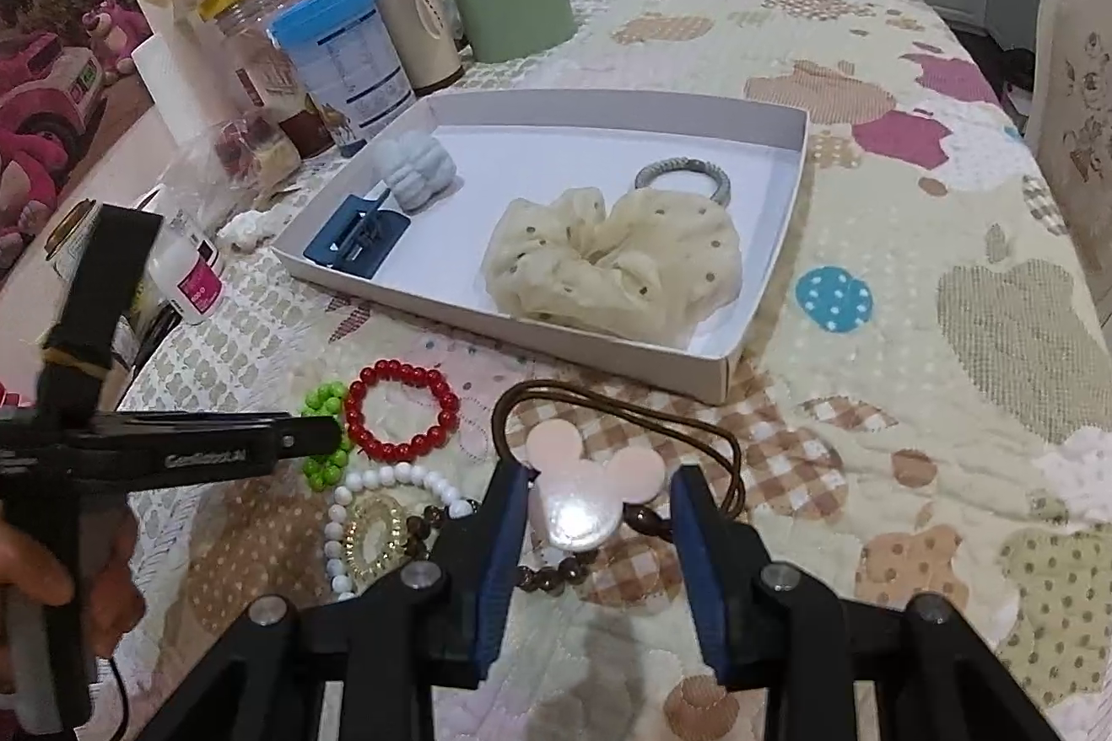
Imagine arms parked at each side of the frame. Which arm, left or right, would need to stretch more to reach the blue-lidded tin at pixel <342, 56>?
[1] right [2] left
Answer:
[1] right
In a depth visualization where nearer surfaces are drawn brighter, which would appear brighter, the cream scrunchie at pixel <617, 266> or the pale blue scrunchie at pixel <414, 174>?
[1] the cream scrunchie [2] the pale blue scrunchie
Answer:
[1] the cream scrunchie
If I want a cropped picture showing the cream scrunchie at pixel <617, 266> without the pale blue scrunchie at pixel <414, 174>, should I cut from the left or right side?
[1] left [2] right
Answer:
[1] left
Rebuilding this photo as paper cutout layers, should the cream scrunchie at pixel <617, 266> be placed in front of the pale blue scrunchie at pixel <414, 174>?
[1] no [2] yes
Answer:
[2] yes
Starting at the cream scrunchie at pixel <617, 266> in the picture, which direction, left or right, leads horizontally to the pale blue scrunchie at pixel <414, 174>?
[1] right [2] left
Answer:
[2] left
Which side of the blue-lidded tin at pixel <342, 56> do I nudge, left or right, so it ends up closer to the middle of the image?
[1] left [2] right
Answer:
[1] left
